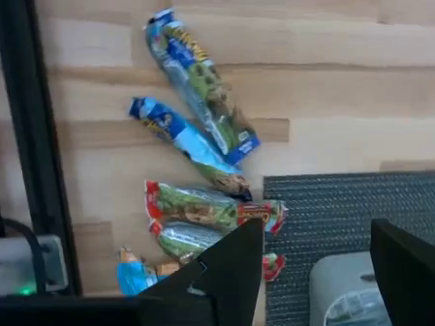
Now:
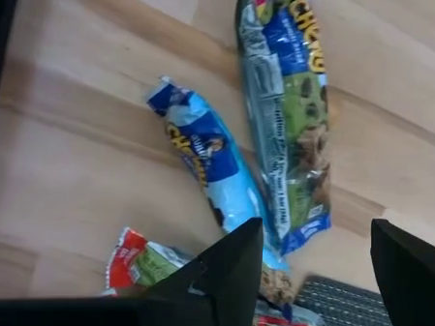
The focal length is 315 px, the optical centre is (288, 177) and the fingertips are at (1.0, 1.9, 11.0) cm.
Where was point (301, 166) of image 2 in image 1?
[218, 112]
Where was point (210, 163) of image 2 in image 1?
[169, 128]
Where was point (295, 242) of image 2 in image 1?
[238, 156]
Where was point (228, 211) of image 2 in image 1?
[190, 150]
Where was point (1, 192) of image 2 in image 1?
[80, 195]
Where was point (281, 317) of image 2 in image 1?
[250, 202]
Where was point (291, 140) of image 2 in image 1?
[205, 100]
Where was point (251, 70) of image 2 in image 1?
[171, 75]
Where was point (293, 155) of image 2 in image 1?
[210, 107]
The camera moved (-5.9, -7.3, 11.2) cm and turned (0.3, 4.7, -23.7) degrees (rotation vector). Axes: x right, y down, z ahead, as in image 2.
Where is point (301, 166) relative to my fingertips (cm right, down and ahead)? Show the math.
Same point in image 1: (218, 112)
Lens distortion: small
Without the rotation = (218, 112) rotated by (-0.3, -4.7, 23.7) degrees = (224, 84)
Shift in y = 84 − 166 = -82 px
Pixels from centre = 84 − 177 = -93 px
Depth = (focal length × move down − pixels from centre × move ahead) ÷ shift = (315 × (-7.3) − (-93) × 11.2) ÷ (-82) = (-2299.5 − (-1041.6)) ÷ (-82) = -1257.9 ÷ (-82) = 15.3 cm
Right of the camera = (x − centre x) × depth ÷ focal length = (301 − 288) × 15.3 ÷ 315 = 0.6 cm
Down from the camera = (y − centre y) × depth ÷ focal length = (166 − 177) × 15.3 ÷ 315 = -0.5 cm
Offset = (right, down, depth) − fingertips = (0.6, -0.5, 15.3) − (1.0, 1.9, 11.0) = (-0.4, -2.4, 4.3) cm
Would closing now pinch that exact spot? no
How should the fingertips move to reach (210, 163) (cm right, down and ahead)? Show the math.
Same point in image 1: (169, 128)
Lens distortion: small
Without the rotation = (169, 128) rotated by (-0.3, -4.7, 23.7) degrees = (170, 78)
Shift in y = 78 − 163 = -85 px
Pixels from centre = 78 − 177 = -99 px
Depth = (focal length × move down − pixels from centre × move ahead) ÷ shift = (315 × (-7.3) − (-99) × 11.2) ÷ (-85) = (-2299.5 − (-1108.8)) ÷ (-85) = -1190.7 ÷ (-85) = 14.0 cm
Right of the camera = (x − centre x) × depth ÷ focal length = (210 − 288) × 14.0 ÷ 315 = -3.5 cm
Down from the camera = (y − centre y) × depth ÷ focal length = (163 − 177) × 14.0 ÷ 315 = -0.6 cm
Offset = (right, down, depth) − fingertips = (-3.5, -0.6, 14.0) − (1.0, 1.9, 11.0) = (-4.5, -2.5, 3.0) cm
Would closing now pinch that exact spot? no
